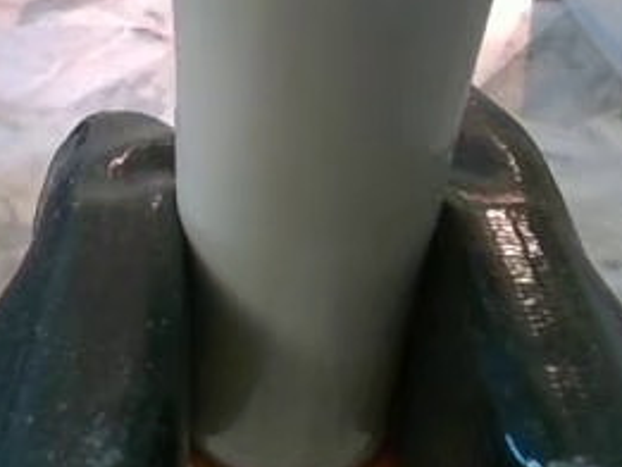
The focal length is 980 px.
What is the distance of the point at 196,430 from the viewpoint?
0.285ft

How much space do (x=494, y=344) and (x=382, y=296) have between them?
0.53 inches

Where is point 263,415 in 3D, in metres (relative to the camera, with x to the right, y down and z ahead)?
(-0.004, 0.015, 0.083)

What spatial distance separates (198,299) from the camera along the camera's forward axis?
7.6cm

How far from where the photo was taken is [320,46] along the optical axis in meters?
0.061

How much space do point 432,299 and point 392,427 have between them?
17 mm

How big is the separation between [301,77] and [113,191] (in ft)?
0.063

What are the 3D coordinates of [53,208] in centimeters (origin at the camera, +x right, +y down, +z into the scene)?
(-2.1, -0.2, 7.9)

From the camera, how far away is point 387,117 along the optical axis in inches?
2.52

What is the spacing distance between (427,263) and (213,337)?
1.8 centimetres

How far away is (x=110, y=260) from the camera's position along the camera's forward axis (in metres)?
0.067

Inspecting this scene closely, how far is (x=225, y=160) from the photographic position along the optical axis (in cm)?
6.8

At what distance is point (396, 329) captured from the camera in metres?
0.081

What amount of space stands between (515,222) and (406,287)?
0.033 feet

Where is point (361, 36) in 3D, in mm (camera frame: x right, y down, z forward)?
(3, -12, 61)

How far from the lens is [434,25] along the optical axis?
0.197 feet

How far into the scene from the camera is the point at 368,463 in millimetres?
89

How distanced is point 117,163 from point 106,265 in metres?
0.013
